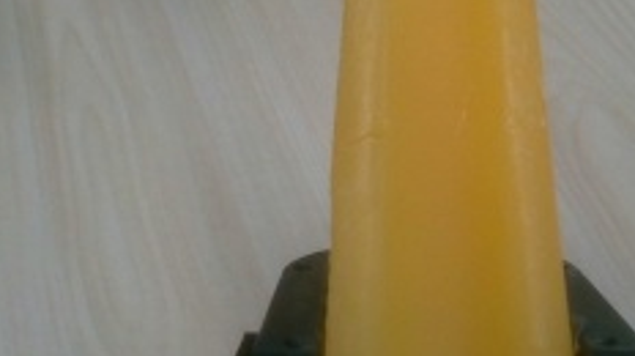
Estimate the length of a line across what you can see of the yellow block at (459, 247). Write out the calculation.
Real size ~ 3.0 cm
Edges: (332, 247), (559, 247)
Apparent size = 559 - 332 = 227 px
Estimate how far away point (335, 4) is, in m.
0.27
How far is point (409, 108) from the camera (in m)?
0.08
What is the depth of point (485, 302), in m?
0.07
